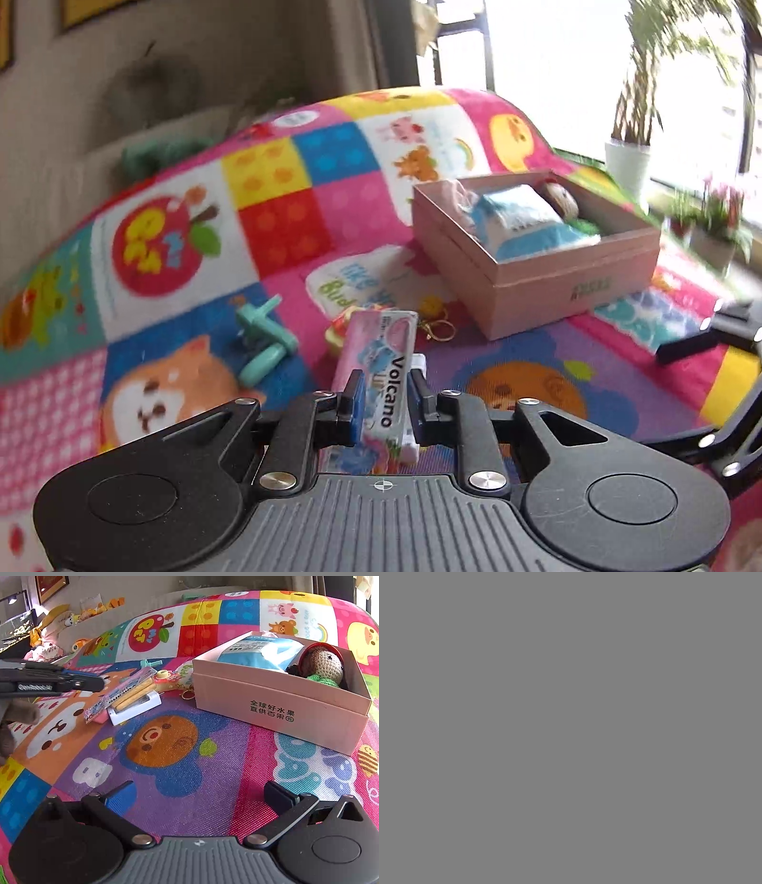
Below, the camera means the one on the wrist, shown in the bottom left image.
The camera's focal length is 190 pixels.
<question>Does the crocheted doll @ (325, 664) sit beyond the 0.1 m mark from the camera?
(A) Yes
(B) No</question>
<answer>A</answer>
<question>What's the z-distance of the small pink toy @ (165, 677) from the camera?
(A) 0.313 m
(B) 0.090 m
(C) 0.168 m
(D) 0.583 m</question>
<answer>A</answer>
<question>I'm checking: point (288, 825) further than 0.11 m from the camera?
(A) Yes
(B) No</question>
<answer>B</answer>
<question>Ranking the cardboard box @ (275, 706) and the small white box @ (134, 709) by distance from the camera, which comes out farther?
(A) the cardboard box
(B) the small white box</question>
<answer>B</answer>
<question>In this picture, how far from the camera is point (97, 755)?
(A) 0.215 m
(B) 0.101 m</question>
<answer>A</answer>
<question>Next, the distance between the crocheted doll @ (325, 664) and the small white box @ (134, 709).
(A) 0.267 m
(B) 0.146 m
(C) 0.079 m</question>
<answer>A</answer>
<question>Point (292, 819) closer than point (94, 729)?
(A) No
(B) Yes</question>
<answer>B</answer>
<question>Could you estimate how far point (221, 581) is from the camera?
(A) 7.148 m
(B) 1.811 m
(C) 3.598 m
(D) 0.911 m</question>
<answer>D</answer>
